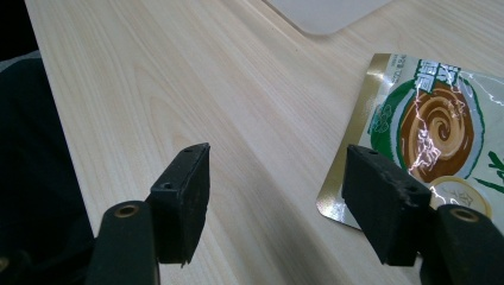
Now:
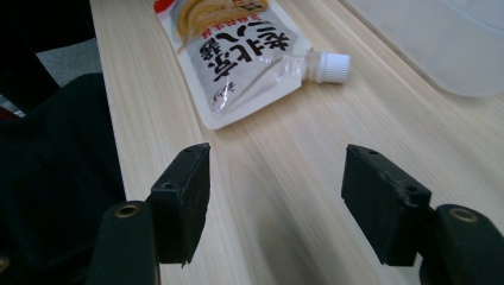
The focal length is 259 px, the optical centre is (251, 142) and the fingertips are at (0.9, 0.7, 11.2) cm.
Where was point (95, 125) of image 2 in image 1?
[37, 100]
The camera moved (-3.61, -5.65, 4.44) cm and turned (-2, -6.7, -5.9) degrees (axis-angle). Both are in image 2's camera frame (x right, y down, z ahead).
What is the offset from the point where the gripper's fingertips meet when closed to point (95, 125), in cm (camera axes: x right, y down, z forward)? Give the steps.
Same point in image 1: (37, 100)
Lens distortion: small
With the camera's turn undone = (37, 100) rotated by (2, 6.7, 5.9) degrees = (88, 76)
Parallax in y = 76 - 125 = -49 px
Pixels from centre = 76 - 142 = -66 px
Depth = (focal length * move down - pixels from centre * move ahead) / parallax = (259 * (-5.65) - (-66) * 4.44) / (-49) = (-1463.35 - (-293.04)) / (-49) = -1170.31 / (-49) = 23.9 cm
Right of the camera = (x - centre x) * depth / focal length = (95 - 251) * 23.9 / 259 = -14.4 cm
Down from the camera = (y - centre y) * depth / focal length = (125 - 142) * 23.9 / 259 = -1.6 cm
From the fingertips = (right, down, depth) - fingertips = (-14.4, -1.6, 23.9) - (0.9, 0.7, 11.2) = (-15.3, -2.3, 12.7) cm
Between the fingers? no
